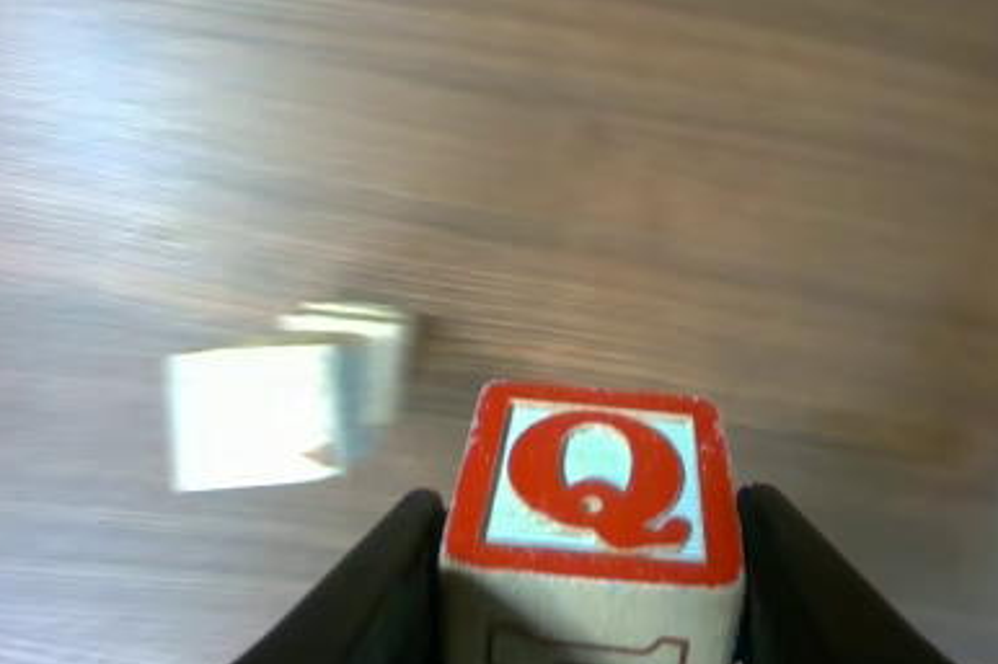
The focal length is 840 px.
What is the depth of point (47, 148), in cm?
29.1
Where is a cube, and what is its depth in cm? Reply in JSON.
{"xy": [590, 554], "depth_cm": 8.0}
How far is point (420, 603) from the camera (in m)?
0.079
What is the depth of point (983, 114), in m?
0.334
